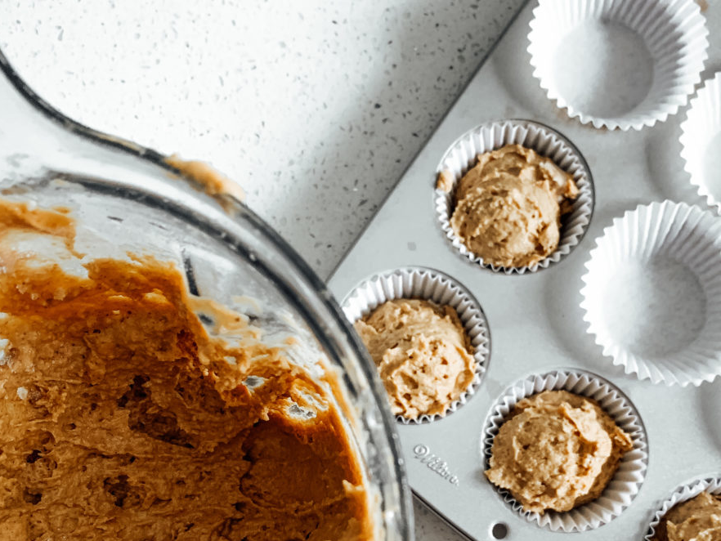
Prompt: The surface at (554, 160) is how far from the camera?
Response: approx. 16.7 inches

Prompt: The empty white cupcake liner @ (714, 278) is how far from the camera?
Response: approx. 16.8 inches

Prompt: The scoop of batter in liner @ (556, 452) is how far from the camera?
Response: approx. 15.8 inches

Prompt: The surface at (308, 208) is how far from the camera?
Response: approx. 17.0 inches

